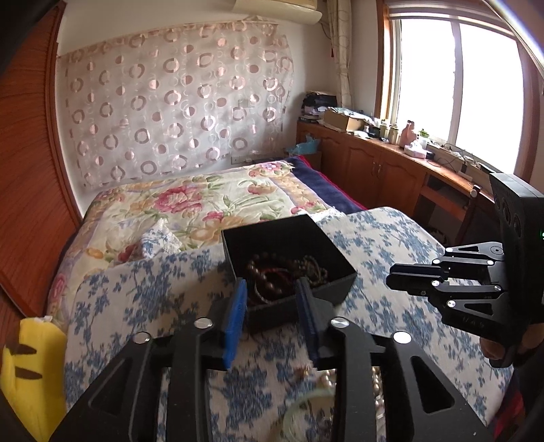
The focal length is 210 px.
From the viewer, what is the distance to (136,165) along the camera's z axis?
5.298ft

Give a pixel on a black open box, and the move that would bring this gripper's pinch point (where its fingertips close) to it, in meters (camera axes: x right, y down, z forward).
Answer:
(337, 287), offset (0.070, 0.025, 0.080)

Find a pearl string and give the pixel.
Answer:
[376,384]

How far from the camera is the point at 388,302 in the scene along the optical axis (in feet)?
0.80

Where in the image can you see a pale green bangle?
[306, 404]

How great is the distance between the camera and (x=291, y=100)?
189.2 cm

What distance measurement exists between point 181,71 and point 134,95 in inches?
18.54

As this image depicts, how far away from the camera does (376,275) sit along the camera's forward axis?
11.19 inches

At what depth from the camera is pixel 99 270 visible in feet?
1.78

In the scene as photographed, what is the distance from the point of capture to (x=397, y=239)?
0.35 meters

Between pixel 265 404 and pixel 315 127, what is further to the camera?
pixel 315 127

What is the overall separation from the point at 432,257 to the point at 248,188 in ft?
3.22

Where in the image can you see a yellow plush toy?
(31, 357)

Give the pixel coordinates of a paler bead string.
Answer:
[314,267]

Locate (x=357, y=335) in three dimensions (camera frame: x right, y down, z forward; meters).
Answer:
(0.032, 0.038, 0.066)

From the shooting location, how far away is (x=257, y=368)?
0.18m

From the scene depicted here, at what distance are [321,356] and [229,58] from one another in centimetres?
215.7

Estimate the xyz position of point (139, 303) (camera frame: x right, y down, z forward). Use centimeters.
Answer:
(-18.0, 9.8, 23.1)

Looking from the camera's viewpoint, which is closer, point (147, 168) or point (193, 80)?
point (193, 80)

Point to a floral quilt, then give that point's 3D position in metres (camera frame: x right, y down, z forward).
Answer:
(204, 200), at (-0.348, -0.159, 1.033)

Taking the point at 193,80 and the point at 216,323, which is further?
the point at 193,80

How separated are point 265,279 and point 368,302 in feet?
0.47

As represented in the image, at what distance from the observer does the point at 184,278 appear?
0.896ft
